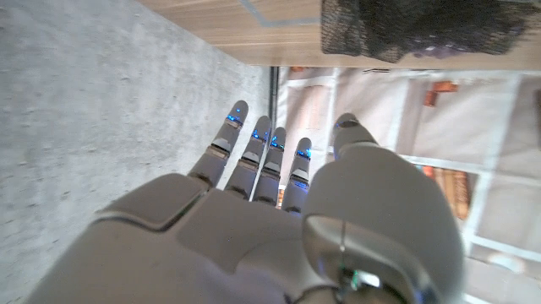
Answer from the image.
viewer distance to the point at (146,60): 397mm
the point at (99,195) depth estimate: 370mm
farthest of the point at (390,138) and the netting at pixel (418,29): The point at (390,138)
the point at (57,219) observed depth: 324mm
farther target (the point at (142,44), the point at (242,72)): The point at (242,72)
